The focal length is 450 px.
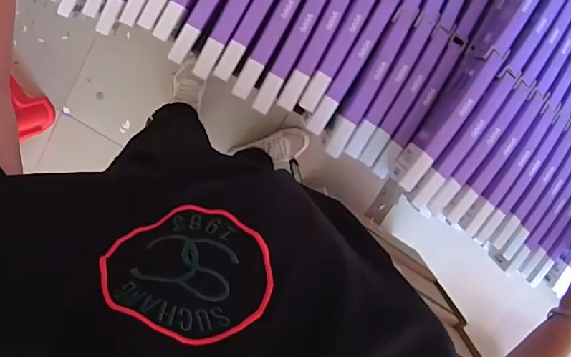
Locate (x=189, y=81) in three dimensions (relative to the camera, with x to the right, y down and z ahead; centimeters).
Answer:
(-26.1, -26.8, 118.9)

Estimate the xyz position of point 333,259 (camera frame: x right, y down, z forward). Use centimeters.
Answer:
(2.8, 4.5, 24.5)

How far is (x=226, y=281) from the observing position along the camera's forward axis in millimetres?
200

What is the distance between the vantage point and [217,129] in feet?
4.141

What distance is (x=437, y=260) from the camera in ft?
4.972

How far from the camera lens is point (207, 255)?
209mm

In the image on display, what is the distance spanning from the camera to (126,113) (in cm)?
123.9

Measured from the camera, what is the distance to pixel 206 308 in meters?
0.184

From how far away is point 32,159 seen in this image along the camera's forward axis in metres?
1.225

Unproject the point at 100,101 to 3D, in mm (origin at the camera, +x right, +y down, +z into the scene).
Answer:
(-545, -230, 1227)

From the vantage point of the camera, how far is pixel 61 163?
1.244 m

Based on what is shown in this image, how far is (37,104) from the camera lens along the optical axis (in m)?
1.169
